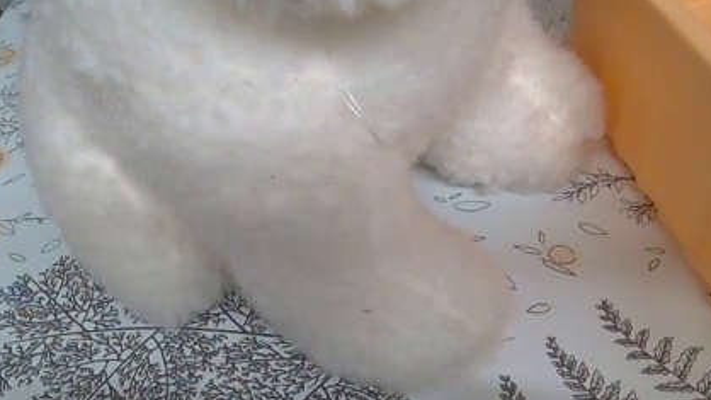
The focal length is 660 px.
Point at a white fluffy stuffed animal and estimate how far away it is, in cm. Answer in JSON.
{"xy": [276, 118], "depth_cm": 12.4}
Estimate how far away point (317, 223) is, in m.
0.141
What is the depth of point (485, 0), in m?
0.137
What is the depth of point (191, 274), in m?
0.182
